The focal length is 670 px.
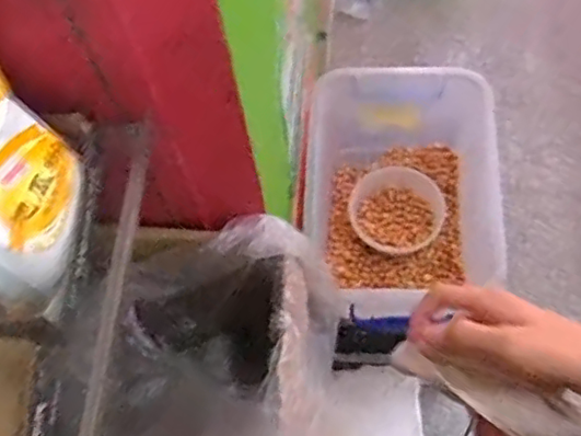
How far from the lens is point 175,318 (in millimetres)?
865

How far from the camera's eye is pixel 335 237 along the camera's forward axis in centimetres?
116.7

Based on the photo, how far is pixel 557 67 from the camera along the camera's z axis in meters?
1.821

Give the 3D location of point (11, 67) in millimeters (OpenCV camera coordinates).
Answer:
(-221, -119, 530)

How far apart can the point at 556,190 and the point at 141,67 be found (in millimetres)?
1398

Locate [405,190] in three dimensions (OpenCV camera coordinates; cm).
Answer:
(20.4, -4.9, 117.8)

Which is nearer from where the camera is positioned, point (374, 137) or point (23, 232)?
point (23, 232)

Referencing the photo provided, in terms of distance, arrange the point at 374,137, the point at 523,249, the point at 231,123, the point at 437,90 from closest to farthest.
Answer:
the point at 231,123, the point at 437,90, the point at 374,137, the point at 523,249

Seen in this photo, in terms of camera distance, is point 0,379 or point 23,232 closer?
point 23,232

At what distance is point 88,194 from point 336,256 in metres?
0.664

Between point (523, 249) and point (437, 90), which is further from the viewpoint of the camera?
point (523, 249)

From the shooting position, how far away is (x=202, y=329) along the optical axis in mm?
875

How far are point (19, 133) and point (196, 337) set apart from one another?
0.479 m

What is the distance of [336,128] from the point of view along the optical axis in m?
1.226

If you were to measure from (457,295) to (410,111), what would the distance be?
72.7 cm

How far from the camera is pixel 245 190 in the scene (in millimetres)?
734

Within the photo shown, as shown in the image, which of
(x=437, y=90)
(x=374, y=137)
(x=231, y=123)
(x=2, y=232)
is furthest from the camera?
(x=374, y=137)

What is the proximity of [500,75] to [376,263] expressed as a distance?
0.933m

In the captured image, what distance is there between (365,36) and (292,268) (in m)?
1.288

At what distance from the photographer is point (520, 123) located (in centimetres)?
177.8

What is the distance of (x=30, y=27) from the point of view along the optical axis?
49.7 cm

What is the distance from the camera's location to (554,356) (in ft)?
1.413

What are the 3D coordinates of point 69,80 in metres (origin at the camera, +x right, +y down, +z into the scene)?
(-0.183, -0.114, 0.554)
